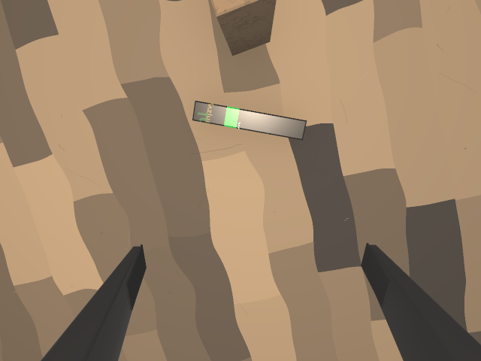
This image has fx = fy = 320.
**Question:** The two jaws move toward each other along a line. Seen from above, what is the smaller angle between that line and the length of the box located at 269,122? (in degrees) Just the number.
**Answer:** 10

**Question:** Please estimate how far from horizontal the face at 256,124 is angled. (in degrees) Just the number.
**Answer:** 0

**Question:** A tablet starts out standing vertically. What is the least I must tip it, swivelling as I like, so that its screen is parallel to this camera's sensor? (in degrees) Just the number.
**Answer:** 79

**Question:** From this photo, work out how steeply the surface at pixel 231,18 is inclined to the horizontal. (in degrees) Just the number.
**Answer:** 90

